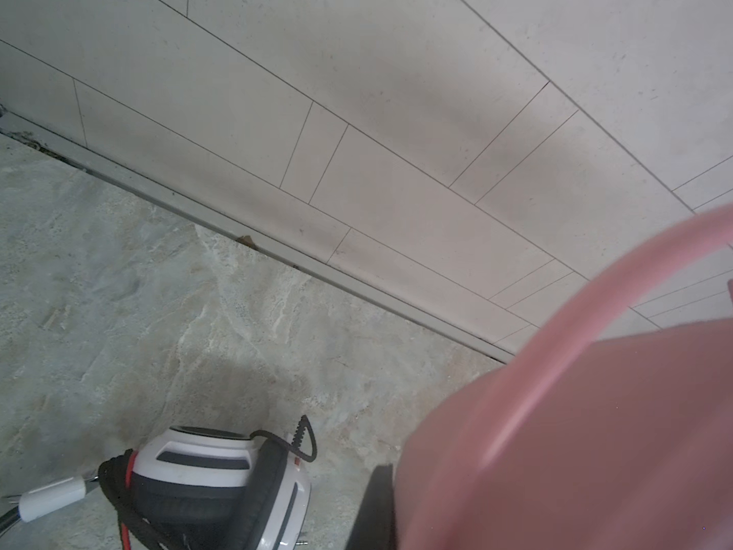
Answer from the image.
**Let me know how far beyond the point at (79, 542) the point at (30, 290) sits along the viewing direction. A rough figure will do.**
6 cm

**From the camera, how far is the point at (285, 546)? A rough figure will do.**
26 cm

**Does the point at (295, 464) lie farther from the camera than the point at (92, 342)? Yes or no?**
no

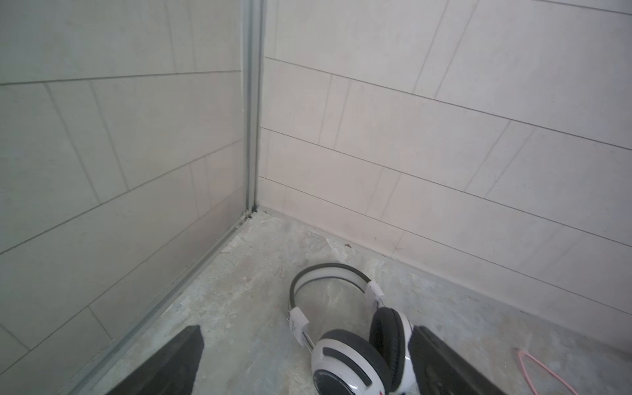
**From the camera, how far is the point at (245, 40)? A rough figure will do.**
42 cm

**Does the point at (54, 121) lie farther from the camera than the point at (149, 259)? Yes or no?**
no

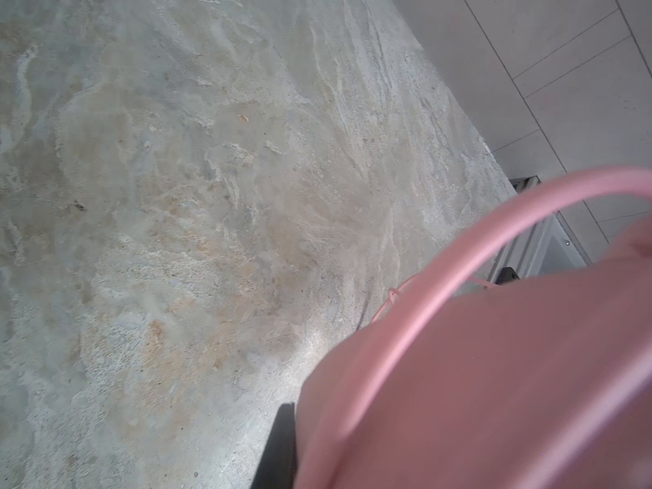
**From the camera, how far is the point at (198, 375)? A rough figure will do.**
23 cm

